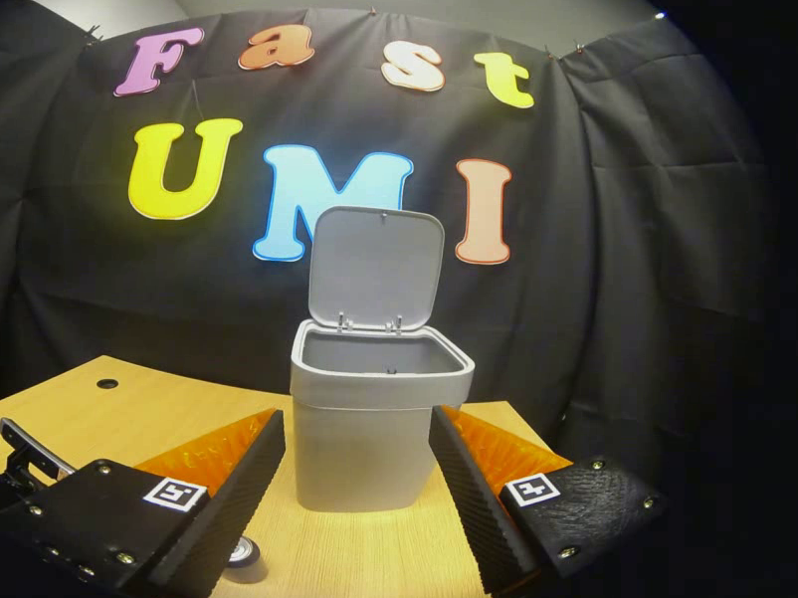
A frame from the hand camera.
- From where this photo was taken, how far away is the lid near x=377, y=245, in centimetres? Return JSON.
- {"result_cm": 44.4}
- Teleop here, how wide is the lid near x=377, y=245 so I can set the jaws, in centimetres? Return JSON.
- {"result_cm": 19.6}
